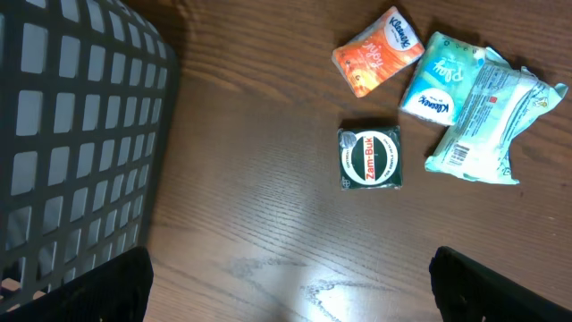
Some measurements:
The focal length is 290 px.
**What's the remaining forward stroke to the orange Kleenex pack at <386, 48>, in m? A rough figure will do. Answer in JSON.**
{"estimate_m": 0.22}

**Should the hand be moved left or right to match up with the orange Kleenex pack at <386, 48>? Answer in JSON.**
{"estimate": "right"}

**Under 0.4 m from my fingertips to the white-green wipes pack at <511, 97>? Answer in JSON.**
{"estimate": true}

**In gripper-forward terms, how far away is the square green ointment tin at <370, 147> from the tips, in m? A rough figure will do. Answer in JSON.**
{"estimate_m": 0.20}

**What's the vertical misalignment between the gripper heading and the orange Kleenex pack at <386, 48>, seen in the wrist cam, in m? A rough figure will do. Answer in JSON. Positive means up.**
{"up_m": 0.05}

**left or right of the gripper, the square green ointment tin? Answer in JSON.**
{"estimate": "right"}

